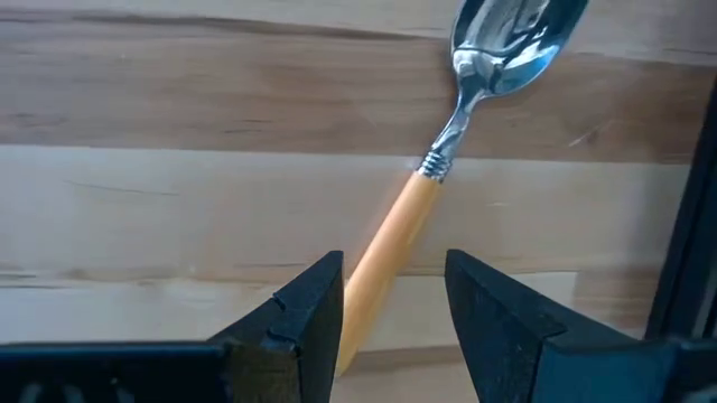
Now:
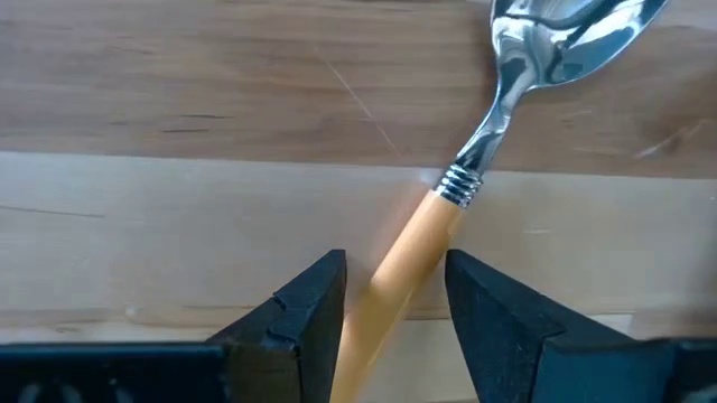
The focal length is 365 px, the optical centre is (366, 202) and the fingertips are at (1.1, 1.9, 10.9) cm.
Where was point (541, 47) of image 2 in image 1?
[485, 68]
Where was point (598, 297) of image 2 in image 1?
[550, 257]
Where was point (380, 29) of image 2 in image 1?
[374, 59]
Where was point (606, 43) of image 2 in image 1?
[532, 65]
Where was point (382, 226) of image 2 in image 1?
[378, 202]
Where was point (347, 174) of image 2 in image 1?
[352, 162]
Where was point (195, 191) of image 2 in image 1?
[239, 176]
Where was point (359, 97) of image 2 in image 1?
[360, 107]
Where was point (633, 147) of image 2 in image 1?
[564, 139]
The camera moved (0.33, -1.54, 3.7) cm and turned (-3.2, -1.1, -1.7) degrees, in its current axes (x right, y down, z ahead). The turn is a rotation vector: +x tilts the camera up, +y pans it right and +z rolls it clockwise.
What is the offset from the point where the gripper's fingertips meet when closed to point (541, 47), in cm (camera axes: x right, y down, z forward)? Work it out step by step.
Match in image 1: (485, 68)
Lens distortion: small
Without the rotation = (485, 68) rotated by (3.2, 1.1, 1.7) degrees = (500, 47)
Parallax in x = 500 - 541 = -41 px
Pixels from centre = 500 - 366 = 134 px
Depth = (focal length * move right - pixels from centre * move ahead) / parallax = (365 * 0.33 - 134 * 3.7) / (-41) = (120.45 - 495.8) / (-41) = -375.35 / (-41) = 9.2 cm
Right of the camera = (x - centre x) * depth / focal length = (541 - 366) * 9.2 / 365 = 4.4 cm
Down from the camera = (y - centre y) * depth / focal length = (47 - 202) * 9.2 / 365 = -3.9 cm
From the fingertips = (right, down, depth) - fingertips = (4.4, -3.9, 9.2) - (1.1, 1.9, 10.9) = (3.3, -5.8, -1.7) cm
Between the fingers? no
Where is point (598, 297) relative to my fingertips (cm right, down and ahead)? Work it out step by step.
Match in image 1: (550, 257)
Lens distortion: small
Without the rotation = (550, 257) rotated by (3.2, 1.1, 1.7) degrees = (556, 242)
Parallax in y = 242 - 297 = -55 px
Pixels from centre = 242 - 202 = 40 px
Depth = (focal length * move down - pixels from centre * move ahead) / parallax = (365 * (-1.54) - 40 * 3.7) / (-55) = (-562.1 - 148) / (-55) = -710.1 / (-55) = 12.9 cm
Right of the camera = (x - centre x) * depth / focal length = (598 - 366) * 12.9 / 365 = 8.2 cm
Down from the camera = (y - centre y) * depth / focal length = (297 - 202) * 12.9 / 365 = 3.4 cm
From the fingertips = (right, down, depth) - fingertips = (8.2, 3.4, 12.9) - (1.1, 1.9, 10.9) = (7.1, 1.5, 2.0) cm
Between the fingers? no
